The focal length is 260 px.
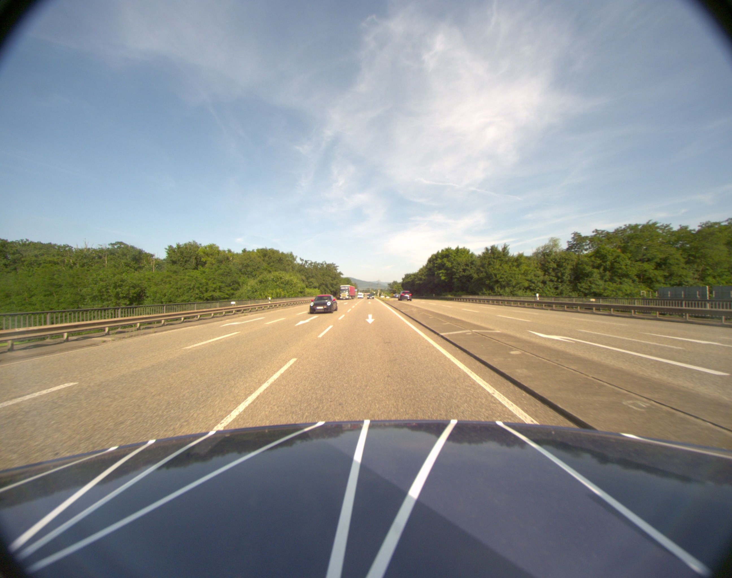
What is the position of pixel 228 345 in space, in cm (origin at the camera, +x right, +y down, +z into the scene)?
(-470, 179, 868)

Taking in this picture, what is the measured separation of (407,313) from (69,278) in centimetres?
6780

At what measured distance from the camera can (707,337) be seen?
9013mm

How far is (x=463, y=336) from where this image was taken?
8.08 metres

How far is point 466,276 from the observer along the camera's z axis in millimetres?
54171

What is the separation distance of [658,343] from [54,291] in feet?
258

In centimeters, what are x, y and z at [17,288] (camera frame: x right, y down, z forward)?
(-6772, -63, 4982)

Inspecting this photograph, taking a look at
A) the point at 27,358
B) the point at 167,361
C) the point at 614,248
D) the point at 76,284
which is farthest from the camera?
the point at 76,284

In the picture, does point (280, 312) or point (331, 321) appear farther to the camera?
point (280, 312)

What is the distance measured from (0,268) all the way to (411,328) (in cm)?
11861

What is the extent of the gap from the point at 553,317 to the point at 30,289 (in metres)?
85.0

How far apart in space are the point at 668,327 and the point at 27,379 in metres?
21.9

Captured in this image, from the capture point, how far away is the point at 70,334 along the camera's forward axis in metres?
8.43

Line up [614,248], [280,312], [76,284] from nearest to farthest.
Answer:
[280,312]
[614,248]
[76,284]

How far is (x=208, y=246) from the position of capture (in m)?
68.2

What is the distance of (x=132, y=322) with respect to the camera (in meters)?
10.6

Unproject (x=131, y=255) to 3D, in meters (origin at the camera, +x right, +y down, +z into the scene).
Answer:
(-66.74, -10.28, 72.82)

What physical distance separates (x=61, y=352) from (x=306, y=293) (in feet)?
144

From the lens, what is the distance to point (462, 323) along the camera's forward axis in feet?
37.0

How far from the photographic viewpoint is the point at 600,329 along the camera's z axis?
10.6 m

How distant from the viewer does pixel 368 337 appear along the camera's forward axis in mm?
9273

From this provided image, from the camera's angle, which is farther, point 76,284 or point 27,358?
point 76,284

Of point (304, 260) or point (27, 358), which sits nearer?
point (27, 358)
